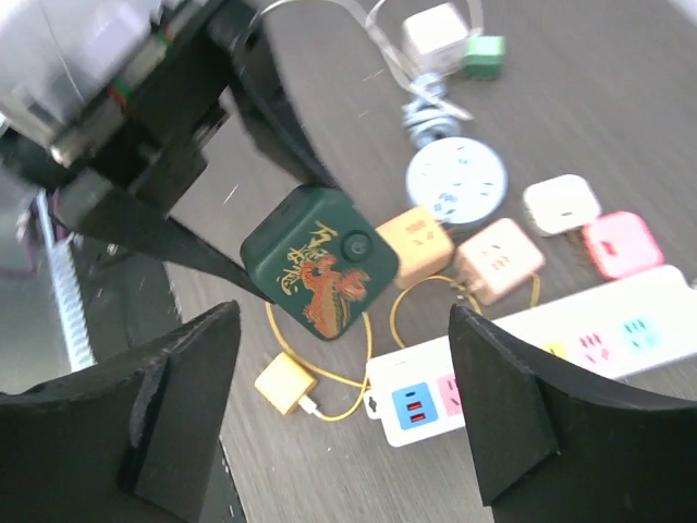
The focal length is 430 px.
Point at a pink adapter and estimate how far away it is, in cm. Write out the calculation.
Pixel: (623, 247)
Opposite edges: (611, 213), (633, 274)
Span in the image = √((633 − 611)² + (274 − 213)²) = 65 px
Physical span ≈ 6.4 cm
Depth = focal length × physical span ÷ span in the image = 430 × 6.4 ÷ 65 = 42.3 cm
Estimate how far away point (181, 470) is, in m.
0.099
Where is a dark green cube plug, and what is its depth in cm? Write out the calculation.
Pixel: (316, 256)
Opposite edges: (277, 303), (363, 217)
Span in the image = √((363 − 277)² + (303 − 217)²) = 122 px
Physical span ≈ 5.5 cm
Depth = focal length × physical span ÷ span in the image = 430 × 5.5 ÷ 122 = 19.4 cm
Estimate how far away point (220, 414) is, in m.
0.127
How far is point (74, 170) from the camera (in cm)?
15.3
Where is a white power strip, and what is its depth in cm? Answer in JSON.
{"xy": [625, 327], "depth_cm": 37.4}
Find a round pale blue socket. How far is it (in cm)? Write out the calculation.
Pixel: (455, 174)
Opposite edges: (406, 181), (506, 181)
Span in the image = 506 − 406 = 100 px
Physical span ≈ 10.3 cm
Depth = focal length × physical span ÷ span in the image = 430 × 10.3 ÷ 100 = 44.3 cm
